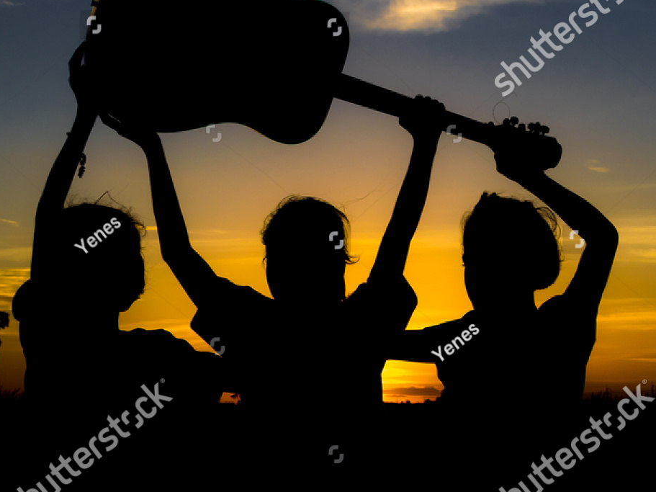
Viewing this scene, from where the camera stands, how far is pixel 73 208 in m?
2.49

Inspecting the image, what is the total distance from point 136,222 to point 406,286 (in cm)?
113

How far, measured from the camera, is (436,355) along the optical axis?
235 centimetres

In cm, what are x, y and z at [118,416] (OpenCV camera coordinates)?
(-70, 57, 220)

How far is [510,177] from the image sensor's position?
240 centimetres

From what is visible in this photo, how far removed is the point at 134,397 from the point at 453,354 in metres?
1.12

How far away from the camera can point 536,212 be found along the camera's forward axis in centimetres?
257

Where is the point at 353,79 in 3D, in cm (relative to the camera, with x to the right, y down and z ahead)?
(9, -59, 238)

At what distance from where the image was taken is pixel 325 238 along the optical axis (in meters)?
2.29

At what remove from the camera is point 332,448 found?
207 cm

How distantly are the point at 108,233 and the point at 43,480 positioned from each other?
882 mm

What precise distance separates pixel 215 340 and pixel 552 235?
135cm

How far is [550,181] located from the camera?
2.35 metres

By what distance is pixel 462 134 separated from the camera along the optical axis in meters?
2.42

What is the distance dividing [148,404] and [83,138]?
921 mm

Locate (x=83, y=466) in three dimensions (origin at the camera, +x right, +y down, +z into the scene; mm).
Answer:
(-814, 736, 2190)

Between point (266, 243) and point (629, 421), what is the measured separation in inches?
80.8

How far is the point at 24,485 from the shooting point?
2229 mm
